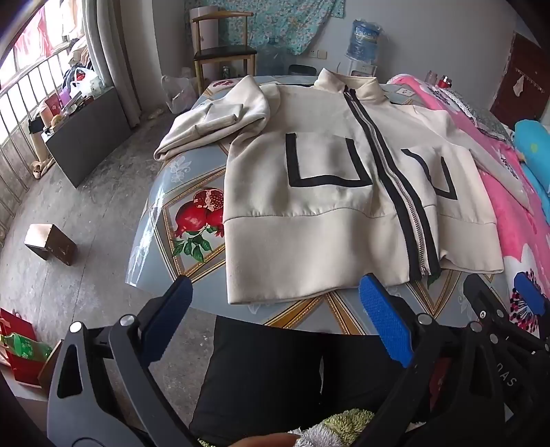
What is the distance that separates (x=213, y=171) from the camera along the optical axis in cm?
28.7

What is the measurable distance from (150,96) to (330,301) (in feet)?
6.243

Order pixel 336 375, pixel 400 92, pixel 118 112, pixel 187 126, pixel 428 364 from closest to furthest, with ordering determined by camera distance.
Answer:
pixel 428 364 → pixel 336 375 → pixel 187 126 → pixel 400 92 → pixel 118 112

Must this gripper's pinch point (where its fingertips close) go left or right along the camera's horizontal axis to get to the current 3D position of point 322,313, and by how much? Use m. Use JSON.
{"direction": "right", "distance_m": 0.047}

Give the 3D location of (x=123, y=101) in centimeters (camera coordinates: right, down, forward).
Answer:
(-105.6, -81.0, 100.6)

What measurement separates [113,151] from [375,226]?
1.560 meters

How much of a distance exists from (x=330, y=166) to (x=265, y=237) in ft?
0.464

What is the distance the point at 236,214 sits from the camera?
233 mm

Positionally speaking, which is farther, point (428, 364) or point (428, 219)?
point (428, 219)

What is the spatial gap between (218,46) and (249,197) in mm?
1920

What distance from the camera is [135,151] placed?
1.062m

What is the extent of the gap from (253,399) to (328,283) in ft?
0.529

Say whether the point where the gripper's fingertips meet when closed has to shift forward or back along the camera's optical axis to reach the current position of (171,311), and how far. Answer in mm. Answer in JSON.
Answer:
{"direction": "back", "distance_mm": 51}

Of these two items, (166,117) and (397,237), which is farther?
(166,117)

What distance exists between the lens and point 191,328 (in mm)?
592

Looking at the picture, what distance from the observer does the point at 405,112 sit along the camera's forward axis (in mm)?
449

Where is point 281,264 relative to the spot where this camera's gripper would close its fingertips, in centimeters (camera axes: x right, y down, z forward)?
(0.5, 1.1, 8.1)

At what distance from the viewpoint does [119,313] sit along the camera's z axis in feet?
1.836

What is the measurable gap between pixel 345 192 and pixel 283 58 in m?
1.818

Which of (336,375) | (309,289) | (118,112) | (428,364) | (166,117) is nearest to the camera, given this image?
(428,364)

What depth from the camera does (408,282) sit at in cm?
20.3

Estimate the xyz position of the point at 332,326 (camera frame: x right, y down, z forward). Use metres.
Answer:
(0.056, 0.109, 0.190)

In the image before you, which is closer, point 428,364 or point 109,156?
point 428,364

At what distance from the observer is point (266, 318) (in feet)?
0.631

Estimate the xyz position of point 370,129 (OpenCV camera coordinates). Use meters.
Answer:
(0.183, -0.175, 0.356)

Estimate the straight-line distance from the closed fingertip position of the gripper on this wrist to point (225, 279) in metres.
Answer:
0.094

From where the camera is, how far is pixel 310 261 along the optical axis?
0.205 m
